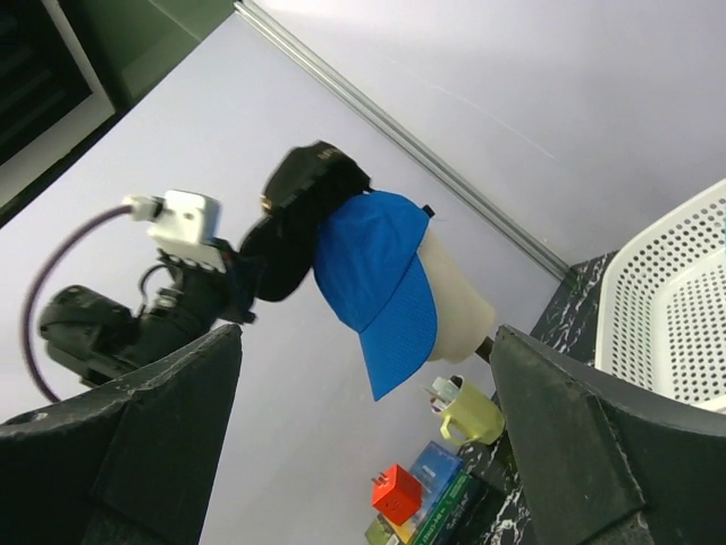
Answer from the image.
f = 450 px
Q: How far away from the viewer does the point at (x=450, y=361) sit in cm?
A: 55.9 centimetres
Q: Which has more distance from the camera: the point at (x=382, y=433) or the point at (x=566, y=128)?
A: The point at (x=382, y=433)
Q: Which of the point at (x=651, y=386) or the point at (x=534, y=294) is the shorter distance from the camera?
A: The point at (x=651, y=386)
